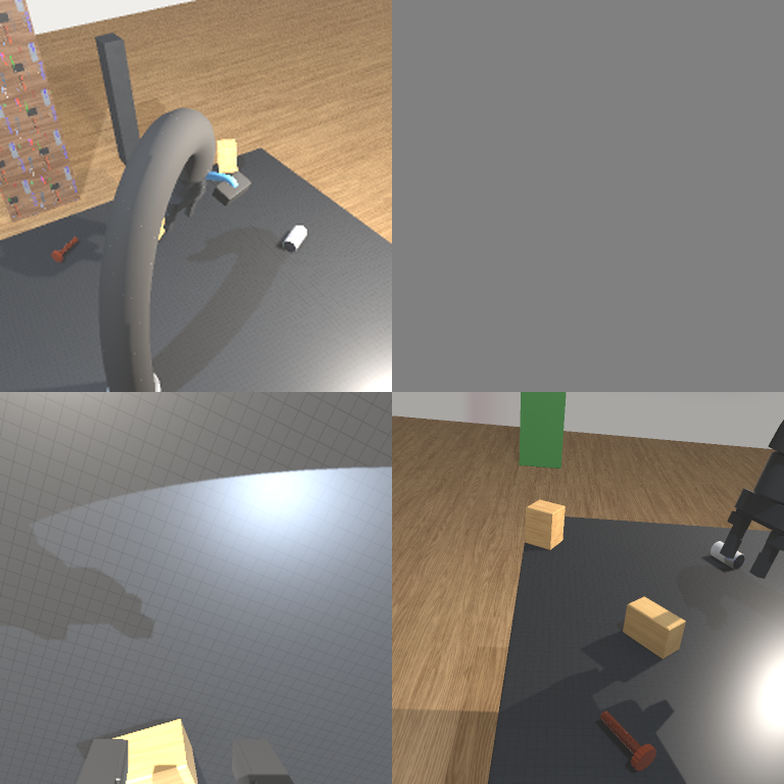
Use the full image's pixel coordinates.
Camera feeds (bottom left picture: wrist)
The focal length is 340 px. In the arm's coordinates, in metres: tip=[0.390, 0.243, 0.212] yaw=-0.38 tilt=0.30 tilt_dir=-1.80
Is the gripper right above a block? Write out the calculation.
Block: at (159, 769)
Where the gripper would land: (165, 632)
Offset right in the image ≈ -0.006 m
Offset up in the image ≈ -0.092 m
Image right, in the arm's axes = (cos(yaw), sin(yaw)) = (cos(-0.38), sin(-0.38)) = (0.929, -0.371)
Image up, in the arm's axes = (-sin(yaw), cos(yaw)) = (0.371, 0.929)
Move = offset right · image right + offset up · image up = -0.006 · (0.929, -0.371) + (-0.092) · (0.371, 0.929) = (-0.040, -0.083) m
Target = tip + move = (0.390, 0.243) + (-0.040, -0.083) = (0.350, 0.160) m
Length of the move = √((-0.040)² + (-0.083)²) = 0.092 m
Lined up (within 0.02 m)? 0.092 ≥ 0.02, so no
